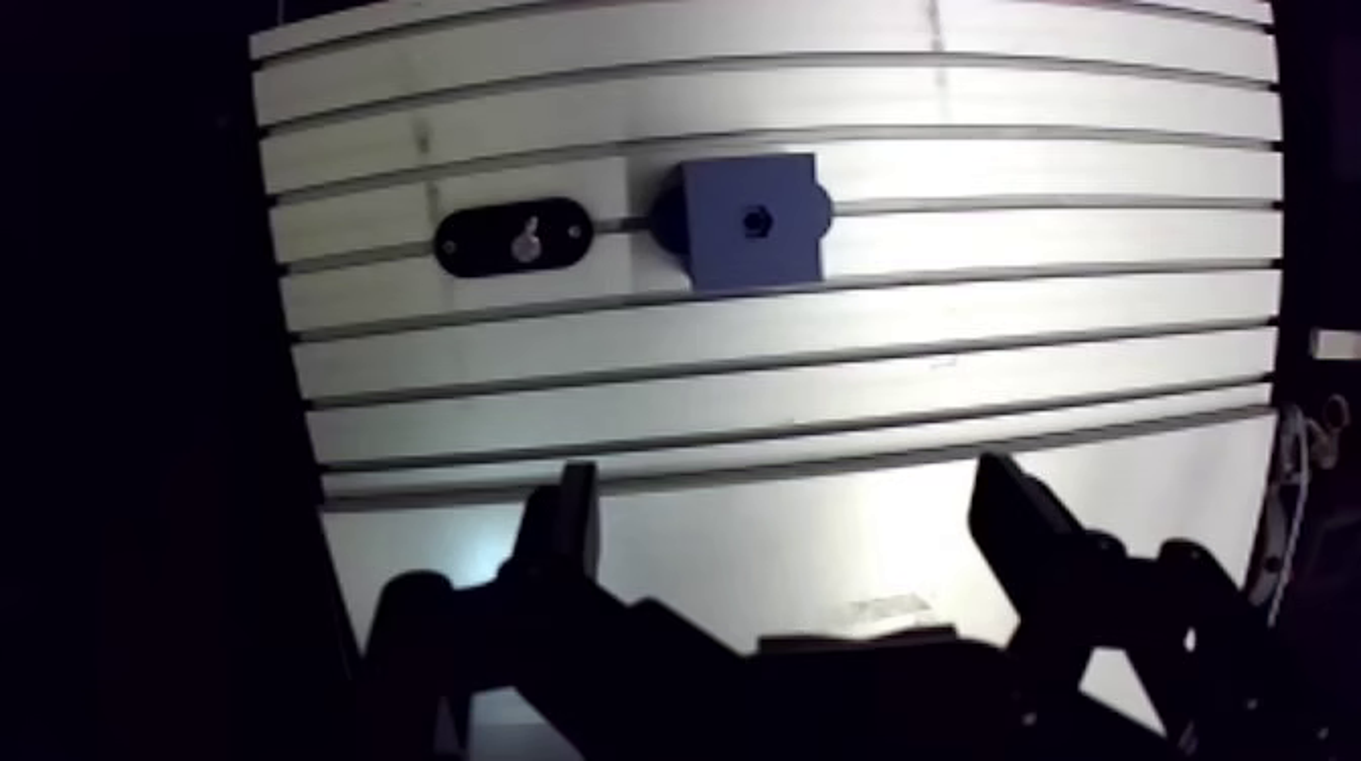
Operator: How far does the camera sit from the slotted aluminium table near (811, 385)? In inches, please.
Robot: 20.6 inches
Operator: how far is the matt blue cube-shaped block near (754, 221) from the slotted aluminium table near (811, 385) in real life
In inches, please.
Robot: 5.5 inches
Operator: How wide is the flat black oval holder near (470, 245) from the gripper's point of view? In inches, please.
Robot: 1.8 inches
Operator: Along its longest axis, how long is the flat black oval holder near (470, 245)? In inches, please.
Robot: 4.2 inches
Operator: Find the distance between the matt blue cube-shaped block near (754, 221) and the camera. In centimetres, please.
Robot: 43.4 centimetres
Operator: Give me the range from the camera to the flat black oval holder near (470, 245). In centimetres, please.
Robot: 48.5 centimetres
